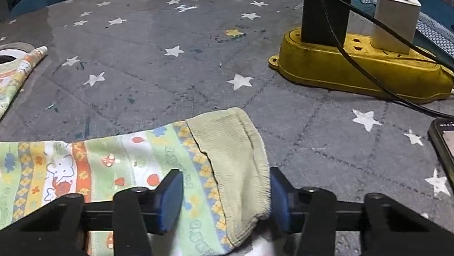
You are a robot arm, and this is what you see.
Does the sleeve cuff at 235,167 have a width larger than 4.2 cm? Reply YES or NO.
NO.
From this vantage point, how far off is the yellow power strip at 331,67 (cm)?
22.1
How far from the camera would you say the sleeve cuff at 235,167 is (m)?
0.163
